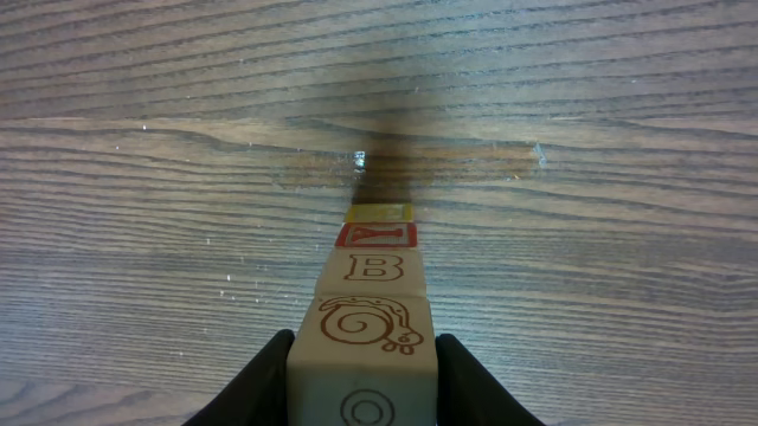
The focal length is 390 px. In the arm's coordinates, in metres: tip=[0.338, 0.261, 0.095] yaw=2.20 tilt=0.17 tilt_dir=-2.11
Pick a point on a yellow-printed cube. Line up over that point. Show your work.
Yellow-printed cube: pixel (364, 213)
Going straight down, the gripper lands at: (374, 352)
Offset right in the picture ≈ -0.011 m
Offset up in the picture ≈ 0.010 m
Picture right, in the arm's axes = (cos(yaw), sin(yaw)) = (cos(2.20), sin(2.20)) = (-0.589, 0.808)
Picture up, in the arm's axes = (-sin(yaw), cos(yaw)) = (-0.808, -0.589)
Move = offset right × picture right + offset up × picture up = -0.011 × (-0.589, 0.808) + 0.010 × (-0.808, -0.589) = (-0.002, -0.015) m
New position = tip + move = (0.338, 0.261) + (-0.002, -0.015) = (0.336, 0.246) m
Length of the move = √((-0.002)² + (-0.015)²) = 0.015 m
Lined up before the move (within 0.02 m)? 0.015 < 0.02, so yes
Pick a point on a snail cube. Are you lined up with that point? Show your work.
Snail cube: pixel (361, 360)
Going straight down, the gripper lands at: (374, 352)
Offset right in the picture ≈ -0.001 m
Offset up in the picture ≈ 0.011 m (measured parallel to the ground, though from here the point appears below the landing spot)
Picture right, in the arm's axes = (cos(yaw), sin(yaw)) = (cos(2.20), sin(2.20)) = (-0.589, 0.808)
Picture up, in the arm's axes = (-sin(yaw), cos(yaw)) = (-0.808, -0.589)
Move = offset right × picture right + offset up × picture up = -0.001 × (-0.589, 0.808) + 0.011 × (-0.808, -0.589) = (-0.008, -0.007) m
New position = tip + move = (0.338, 0.261) + (-0.008, -0.007) = (0.330, 0.254) m
Length of the move = √((-0.008)² + (-0.007)²) = 0.011 m
Lined up (within 0.02 m)? 0.011 < 0.02, so yes
